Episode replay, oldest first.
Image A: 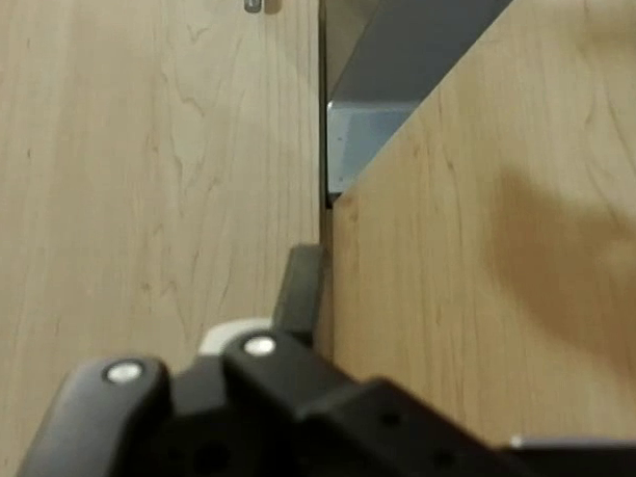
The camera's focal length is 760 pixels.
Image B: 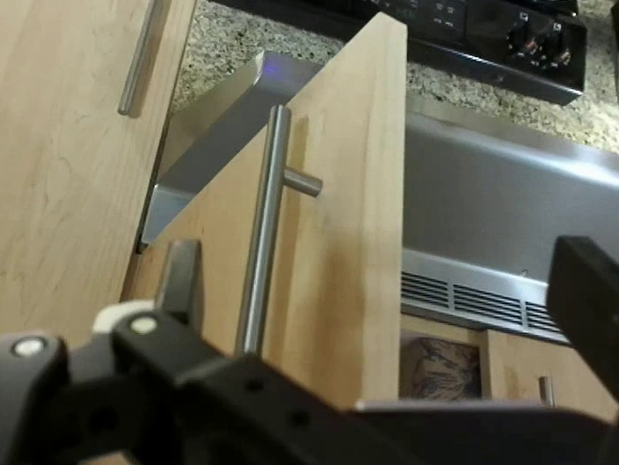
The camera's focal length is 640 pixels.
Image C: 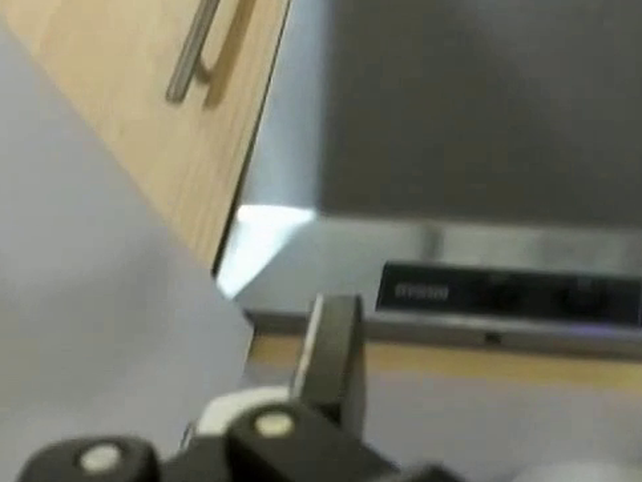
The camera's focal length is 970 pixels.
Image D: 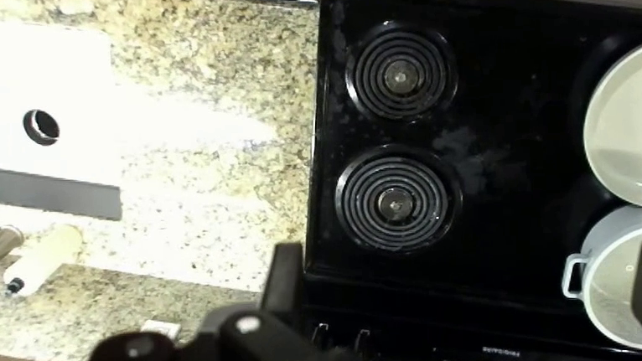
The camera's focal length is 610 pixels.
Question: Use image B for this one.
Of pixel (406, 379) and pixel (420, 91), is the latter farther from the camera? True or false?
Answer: True

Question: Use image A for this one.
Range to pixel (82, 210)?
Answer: 50.5 cm

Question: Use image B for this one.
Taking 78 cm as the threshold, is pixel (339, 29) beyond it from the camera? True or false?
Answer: True

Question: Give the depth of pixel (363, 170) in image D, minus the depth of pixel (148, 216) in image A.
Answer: 62.0 cm

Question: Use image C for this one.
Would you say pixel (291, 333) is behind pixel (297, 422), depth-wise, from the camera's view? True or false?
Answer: True

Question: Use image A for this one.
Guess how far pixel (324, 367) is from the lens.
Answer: 11.2 cm

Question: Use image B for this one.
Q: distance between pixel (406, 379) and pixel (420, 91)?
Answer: 70.2 cm

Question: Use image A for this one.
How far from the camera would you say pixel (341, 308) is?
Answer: 45.2 cm

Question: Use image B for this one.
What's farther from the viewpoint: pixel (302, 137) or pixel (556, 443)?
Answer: Pixel (302, 137)

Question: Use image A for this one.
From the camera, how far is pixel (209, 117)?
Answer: 52.4 cm

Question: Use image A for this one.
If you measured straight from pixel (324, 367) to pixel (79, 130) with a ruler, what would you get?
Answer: 45.2 cm

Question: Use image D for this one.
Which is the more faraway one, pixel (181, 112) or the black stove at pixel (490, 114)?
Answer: Pixel (181, 112)

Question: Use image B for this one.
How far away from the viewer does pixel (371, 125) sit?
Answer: 31.0 cm

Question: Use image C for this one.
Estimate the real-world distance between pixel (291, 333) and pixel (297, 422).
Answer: 43.5 cm

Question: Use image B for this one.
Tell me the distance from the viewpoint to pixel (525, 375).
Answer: 71.5 cm

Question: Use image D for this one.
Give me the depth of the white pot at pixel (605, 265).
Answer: 101.0 cm

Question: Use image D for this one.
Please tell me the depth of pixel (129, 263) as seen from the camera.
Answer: 138.2 cm

